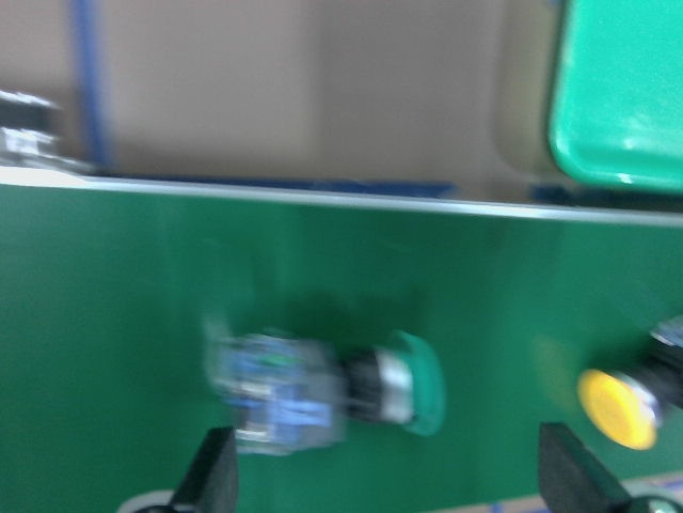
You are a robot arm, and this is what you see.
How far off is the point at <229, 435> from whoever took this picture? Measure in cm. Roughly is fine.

14

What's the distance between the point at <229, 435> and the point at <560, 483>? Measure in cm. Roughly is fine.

9

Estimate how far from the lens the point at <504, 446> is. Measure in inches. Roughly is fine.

10

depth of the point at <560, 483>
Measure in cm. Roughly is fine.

13

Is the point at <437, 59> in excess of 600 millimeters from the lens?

No.

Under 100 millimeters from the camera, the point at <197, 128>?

No.

